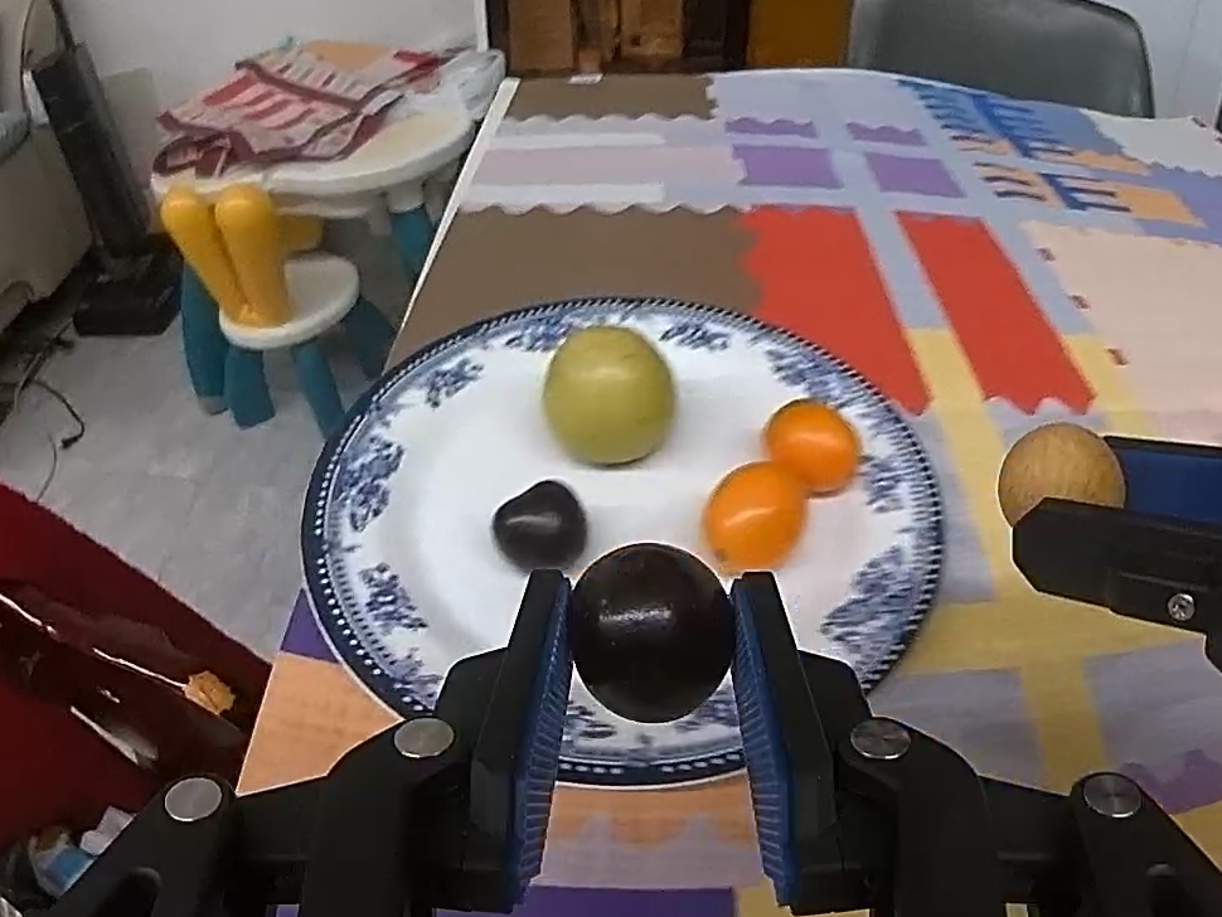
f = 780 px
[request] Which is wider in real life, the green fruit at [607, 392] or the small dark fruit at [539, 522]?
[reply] green fruit
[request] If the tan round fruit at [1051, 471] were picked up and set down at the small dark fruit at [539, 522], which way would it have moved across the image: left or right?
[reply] left
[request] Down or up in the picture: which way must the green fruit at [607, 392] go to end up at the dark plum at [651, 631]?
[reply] down
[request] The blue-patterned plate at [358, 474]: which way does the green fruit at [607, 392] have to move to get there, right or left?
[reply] left
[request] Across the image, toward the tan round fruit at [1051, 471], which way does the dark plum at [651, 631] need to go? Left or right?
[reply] right
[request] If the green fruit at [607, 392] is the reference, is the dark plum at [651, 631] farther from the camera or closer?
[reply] closer
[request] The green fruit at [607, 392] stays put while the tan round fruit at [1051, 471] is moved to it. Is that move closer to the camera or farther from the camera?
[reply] farther
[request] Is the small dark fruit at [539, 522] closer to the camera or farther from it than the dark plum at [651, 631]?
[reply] farther
